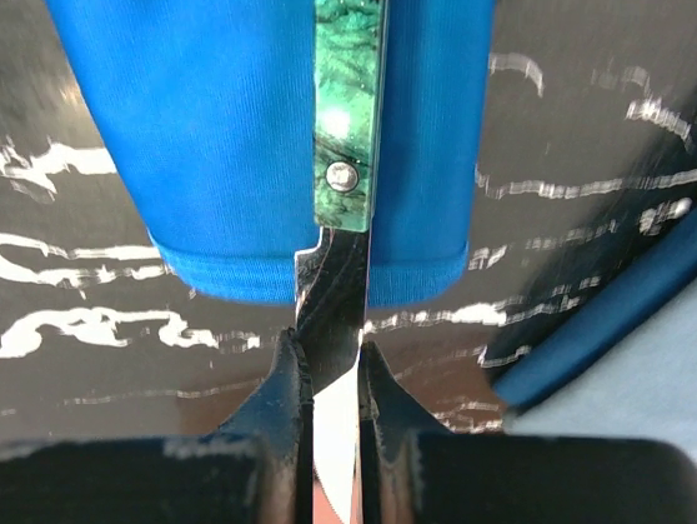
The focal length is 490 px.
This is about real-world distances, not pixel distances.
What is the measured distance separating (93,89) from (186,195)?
0.03 meters

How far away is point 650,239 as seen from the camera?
192mm

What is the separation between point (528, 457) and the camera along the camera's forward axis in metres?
0.03

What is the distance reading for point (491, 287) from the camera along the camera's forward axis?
0.20 meters

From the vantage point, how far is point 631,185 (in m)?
0.17

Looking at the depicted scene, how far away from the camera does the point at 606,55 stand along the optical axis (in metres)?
0.13

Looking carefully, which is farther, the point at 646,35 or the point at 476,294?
the point at 476,294

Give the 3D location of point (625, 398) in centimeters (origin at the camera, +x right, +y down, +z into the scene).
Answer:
(11.9, 5.9, 20.8)

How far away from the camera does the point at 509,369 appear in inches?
10.12

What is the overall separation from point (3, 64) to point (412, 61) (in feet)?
0.30

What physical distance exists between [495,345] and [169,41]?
197mm

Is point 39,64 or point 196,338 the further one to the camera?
point 196,338

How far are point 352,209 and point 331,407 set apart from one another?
0.194 feet

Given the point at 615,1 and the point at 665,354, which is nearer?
the point at 615,1

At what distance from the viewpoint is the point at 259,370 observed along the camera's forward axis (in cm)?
22.1

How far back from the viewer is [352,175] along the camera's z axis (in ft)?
0.31

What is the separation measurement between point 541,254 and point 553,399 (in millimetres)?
82

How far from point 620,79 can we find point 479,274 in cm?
8.2

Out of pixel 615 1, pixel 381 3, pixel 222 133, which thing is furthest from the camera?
pixel 615 1

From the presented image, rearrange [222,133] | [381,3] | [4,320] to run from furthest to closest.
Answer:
[4,320]
[222,133]
[381,3]

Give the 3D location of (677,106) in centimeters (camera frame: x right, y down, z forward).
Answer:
(9.8, -4.6, 14.7)

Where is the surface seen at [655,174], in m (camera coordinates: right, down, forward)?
(0.104, -0.030, 0.166)

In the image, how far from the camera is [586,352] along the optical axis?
0.696 feet
